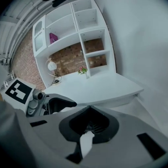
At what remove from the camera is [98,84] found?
346 mm

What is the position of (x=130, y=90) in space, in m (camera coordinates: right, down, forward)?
(0.226, 0.038, 0.183)

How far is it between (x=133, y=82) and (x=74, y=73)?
78.4cm

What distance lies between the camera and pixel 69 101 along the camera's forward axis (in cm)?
17.9

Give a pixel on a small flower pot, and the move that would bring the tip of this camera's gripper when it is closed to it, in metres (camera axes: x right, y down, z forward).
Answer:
(81, 70), offset (-0.032, -0.198, 0.424)

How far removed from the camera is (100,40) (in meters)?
0.605

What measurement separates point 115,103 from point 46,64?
1104 millimetres

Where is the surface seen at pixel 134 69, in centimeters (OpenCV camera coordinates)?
(49.7, -14.6, 32.5)

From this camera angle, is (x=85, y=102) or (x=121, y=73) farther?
(x=121, y=73)

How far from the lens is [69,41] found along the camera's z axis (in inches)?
21.01

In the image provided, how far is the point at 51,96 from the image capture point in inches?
6.47

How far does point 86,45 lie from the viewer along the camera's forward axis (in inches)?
26.64

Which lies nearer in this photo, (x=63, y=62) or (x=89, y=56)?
(x=89, y=56)

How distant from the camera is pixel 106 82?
0.343 m

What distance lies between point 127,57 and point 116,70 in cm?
39.2

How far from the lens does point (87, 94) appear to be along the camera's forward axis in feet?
0.916

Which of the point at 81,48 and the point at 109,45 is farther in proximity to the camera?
the point at 81,48

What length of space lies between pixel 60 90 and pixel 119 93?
1.615ft
